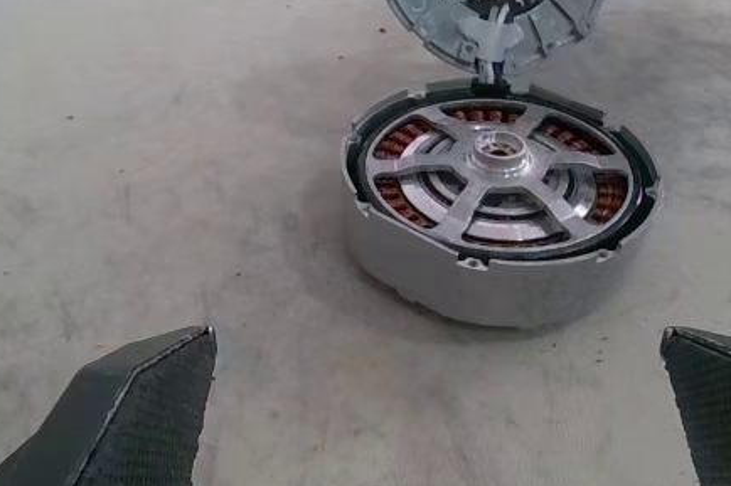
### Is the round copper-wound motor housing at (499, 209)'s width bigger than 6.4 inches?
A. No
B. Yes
A

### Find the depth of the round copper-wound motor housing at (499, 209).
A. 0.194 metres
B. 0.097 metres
A

